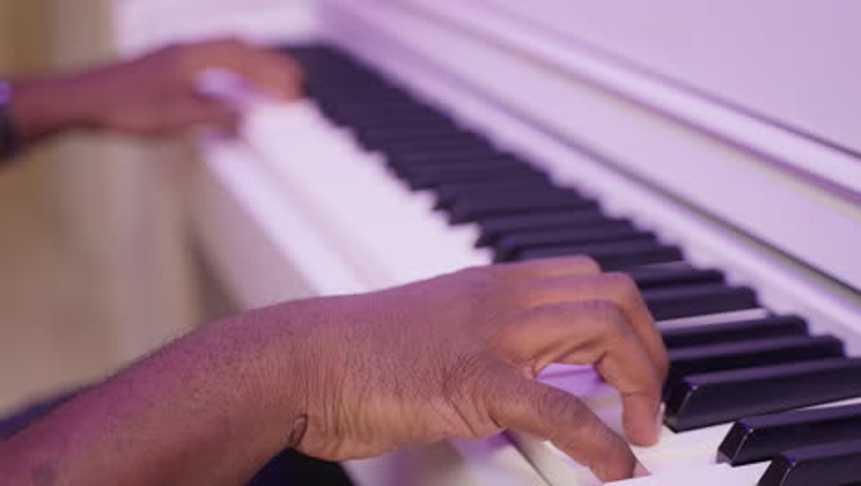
> At what distance from the camera does the black piano key at [747, 356] appear?
658 millimetres
> Give me the depth of pixel [405, 370].
620 millimetres
> Report the depth value at pixel [644, 335].
636 millimetres
> please estimate depth for pixel [698, 299]
704 millimetres
> distance camera pixel [416, 393]
617 millimetres
> need distance pixel [416, 393] to the black piano key at [747, 356]
146 millimetres
